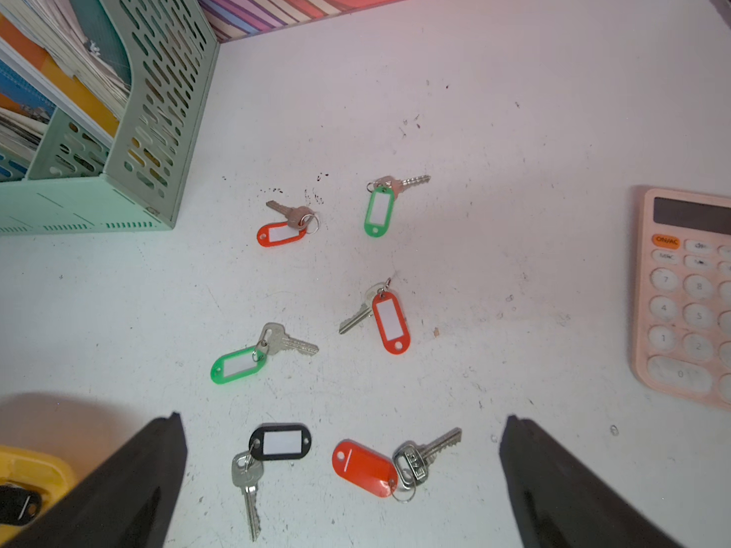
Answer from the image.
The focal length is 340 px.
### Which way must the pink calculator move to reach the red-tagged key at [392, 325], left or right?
Left.

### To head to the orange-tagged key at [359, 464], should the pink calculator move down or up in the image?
Down.

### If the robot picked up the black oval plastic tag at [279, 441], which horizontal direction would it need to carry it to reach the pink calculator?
Right.

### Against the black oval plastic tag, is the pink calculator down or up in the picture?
Up.

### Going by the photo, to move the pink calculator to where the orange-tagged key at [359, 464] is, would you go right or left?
Left.

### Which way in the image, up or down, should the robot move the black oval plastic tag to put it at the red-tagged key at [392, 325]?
Up.

